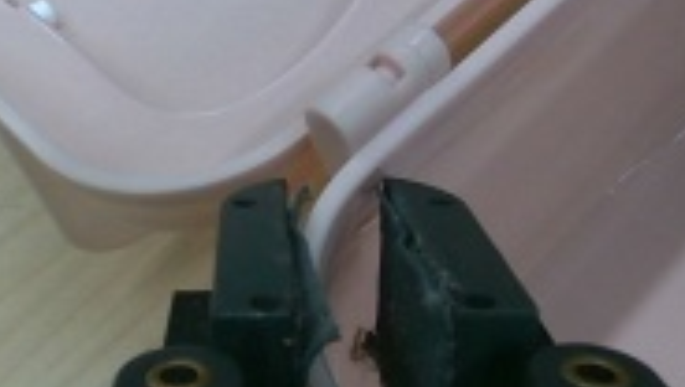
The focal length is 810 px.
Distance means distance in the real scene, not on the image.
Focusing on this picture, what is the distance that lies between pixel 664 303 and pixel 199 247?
13.3 centimetres

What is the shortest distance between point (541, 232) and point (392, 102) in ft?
0.363

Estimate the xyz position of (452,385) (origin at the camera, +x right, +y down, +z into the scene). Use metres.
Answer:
(0.010, 0.018, 0.078)

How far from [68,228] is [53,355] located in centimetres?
3.9

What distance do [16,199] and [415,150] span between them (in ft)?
0.573

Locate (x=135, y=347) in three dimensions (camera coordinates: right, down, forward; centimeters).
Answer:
(-5.9, 4.4, 22.5)

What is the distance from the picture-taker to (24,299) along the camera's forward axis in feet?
0.763

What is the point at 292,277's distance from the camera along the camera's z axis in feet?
0.280

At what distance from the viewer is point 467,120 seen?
130 mm

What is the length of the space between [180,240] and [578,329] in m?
0.116

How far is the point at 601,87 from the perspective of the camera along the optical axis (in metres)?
0.182

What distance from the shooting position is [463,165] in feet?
0.483

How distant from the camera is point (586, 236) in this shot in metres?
0.240

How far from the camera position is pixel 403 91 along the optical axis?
0.401 feet

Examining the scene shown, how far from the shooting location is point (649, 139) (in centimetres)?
23.6

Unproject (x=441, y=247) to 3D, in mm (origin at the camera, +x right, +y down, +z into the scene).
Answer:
(10, 6, 89)

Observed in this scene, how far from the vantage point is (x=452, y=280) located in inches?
3.25

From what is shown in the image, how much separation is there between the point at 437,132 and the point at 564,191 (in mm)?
101
